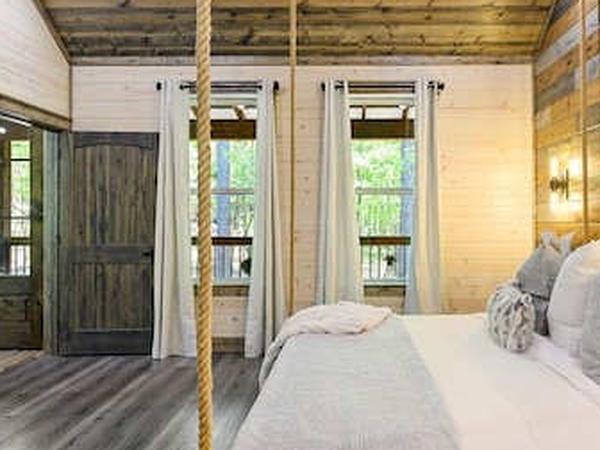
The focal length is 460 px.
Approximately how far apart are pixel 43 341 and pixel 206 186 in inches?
168

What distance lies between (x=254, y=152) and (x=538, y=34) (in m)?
2.86

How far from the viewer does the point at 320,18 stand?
395cm

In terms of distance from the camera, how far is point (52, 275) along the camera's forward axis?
446 centimetres

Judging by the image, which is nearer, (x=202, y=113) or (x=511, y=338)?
(x=202, y=113)

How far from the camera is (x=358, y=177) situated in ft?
14.8

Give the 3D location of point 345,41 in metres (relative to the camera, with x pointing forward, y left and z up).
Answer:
(4.12, -0.44, 1.69)

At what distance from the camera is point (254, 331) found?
4.18 m

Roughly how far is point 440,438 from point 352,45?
12.1 ft

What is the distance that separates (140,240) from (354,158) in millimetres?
2170

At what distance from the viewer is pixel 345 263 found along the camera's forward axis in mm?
4214

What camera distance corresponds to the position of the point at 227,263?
15.4ft

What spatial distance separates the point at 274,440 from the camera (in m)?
1.30

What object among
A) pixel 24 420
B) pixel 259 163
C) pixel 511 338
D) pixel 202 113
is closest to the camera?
pixel 202 113

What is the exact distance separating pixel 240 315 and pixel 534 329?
2868mm

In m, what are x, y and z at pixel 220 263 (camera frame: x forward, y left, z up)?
(4.68, 0.77, -0.38)

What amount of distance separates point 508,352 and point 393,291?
227 cm

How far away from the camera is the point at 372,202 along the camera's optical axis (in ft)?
14.7

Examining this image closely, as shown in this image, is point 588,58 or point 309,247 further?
point 309,247

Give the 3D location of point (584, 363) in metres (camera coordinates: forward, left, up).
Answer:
(1.63, -1.07, -0.52)

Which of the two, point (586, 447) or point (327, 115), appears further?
point (327, 115)

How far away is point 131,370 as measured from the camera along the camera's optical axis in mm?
3906

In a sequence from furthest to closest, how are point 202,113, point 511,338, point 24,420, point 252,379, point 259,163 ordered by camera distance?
point 259,163 → point 252,379 → point 24,420 → point 511,338 → point 202,113
